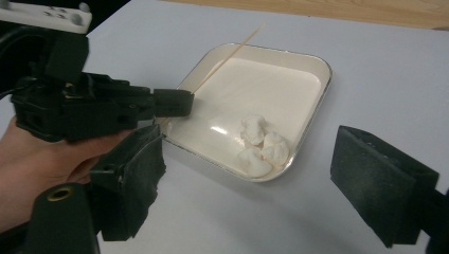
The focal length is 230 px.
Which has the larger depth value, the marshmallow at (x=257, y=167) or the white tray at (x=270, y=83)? the white tray
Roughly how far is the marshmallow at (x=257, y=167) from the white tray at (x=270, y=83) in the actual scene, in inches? around 4.4 in
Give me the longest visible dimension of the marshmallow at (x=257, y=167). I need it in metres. around 0.026 m
